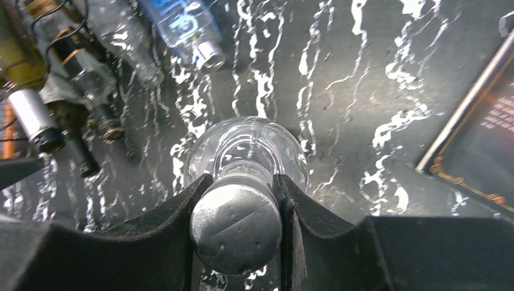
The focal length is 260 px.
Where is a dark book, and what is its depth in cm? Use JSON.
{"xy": [468, 159], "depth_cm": 26.1}
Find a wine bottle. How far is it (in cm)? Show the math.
Pixel: (116, 26)
Endpoints: (107, 49), (142, 25)
Size in the image = sqrt((142 - 107)^2 + (49 - 25)^2) = 42 px
Real size ≈ 5.7 cm
Depth = focal length * real size / size in the image = 260 * 5.7 / 42 = 35.3 cm
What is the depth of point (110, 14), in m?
0.35
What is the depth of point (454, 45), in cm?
26.7
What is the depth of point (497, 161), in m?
0.25
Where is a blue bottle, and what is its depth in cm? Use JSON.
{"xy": [180, 17], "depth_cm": 34.8}
